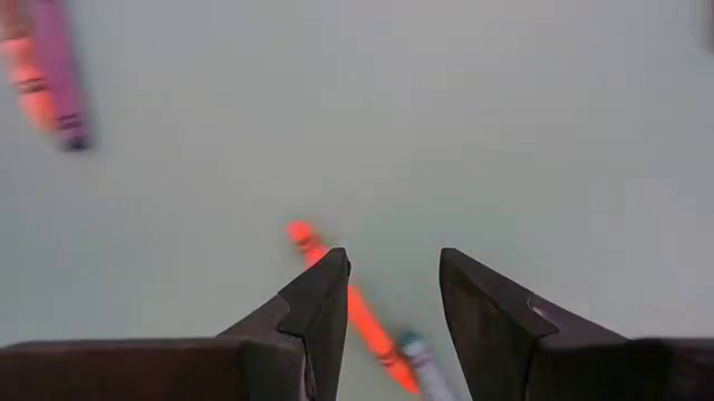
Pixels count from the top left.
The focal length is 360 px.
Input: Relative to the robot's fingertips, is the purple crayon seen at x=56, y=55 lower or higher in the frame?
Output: The purple crayon seen at x=56, y=55 is higher in the frame.
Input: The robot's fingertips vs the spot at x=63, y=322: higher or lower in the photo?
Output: In the photo, the robot's fingertips appear higher than the spot at x=63, y=322.
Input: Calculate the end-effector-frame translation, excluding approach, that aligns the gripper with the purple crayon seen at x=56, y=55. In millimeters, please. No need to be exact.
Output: Roughly 137 millimeters left and 63 millimeters up.
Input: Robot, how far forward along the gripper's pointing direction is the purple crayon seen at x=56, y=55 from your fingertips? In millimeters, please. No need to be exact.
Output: 64 millimeters or so.
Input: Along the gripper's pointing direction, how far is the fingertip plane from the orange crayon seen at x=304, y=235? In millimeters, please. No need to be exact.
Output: 42 millimeters along the approach axis.
